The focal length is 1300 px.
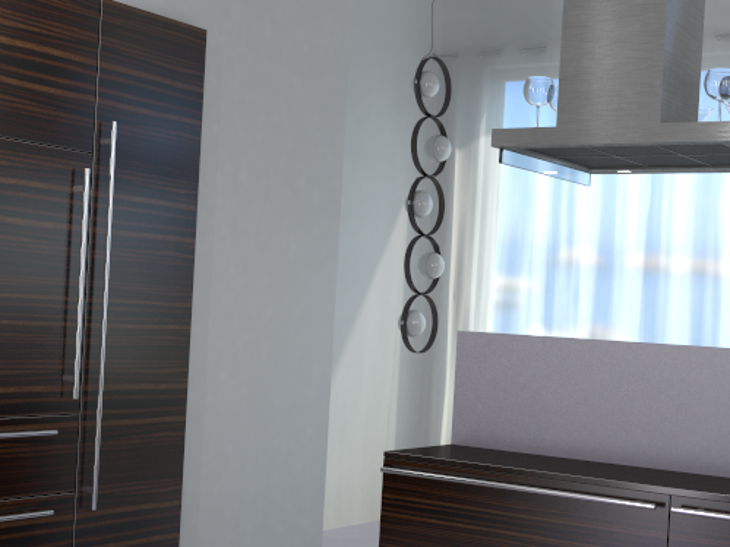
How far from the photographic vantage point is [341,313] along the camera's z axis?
7956 millimetres

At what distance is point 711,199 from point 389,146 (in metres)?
2.05

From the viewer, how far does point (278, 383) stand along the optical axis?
6.09m

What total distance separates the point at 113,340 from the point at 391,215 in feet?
11.5

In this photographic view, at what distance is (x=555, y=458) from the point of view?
474 cm

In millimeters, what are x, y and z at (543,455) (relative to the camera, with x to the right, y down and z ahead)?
(669, 683, 4820)

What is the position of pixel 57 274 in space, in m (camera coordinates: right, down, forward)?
(-1.15, 0.00, 4.89)

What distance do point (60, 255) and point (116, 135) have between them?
0.55 meters

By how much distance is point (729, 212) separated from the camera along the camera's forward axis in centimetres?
750

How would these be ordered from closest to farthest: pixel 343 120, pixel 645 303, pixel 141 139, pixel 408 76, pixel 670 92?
1. pixel 670 92
2. pixel 141 139
3. pixel 343 120
4. pixel 645 303
5. pixel 408 76

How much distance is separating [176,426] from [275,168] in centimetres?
132

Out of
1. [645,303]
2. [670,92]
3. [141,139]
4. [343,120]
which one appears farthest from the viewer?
[645,303]

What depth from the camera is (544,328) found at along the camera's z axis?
8094 mm

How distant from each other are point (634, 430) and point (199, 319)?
199 cm

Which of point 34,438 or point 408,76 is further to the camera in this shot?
point 408,76

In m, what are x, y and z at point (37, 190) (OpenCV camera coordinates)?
(-1.20, -0.30, 4.81)

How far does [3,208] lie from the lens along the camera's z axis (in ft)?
15.4

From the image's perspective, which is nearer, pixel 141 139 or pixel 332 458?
pixel 141 139

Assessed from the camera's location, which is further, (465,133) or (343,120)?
(465,133)

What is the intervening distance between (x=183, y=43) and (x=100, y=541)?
2050 mm

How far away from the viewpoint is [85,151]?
16.4 ft

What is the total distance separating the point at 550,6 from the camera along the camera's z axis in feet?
27.3

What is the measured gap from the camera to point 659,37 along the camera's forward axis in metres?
4.74
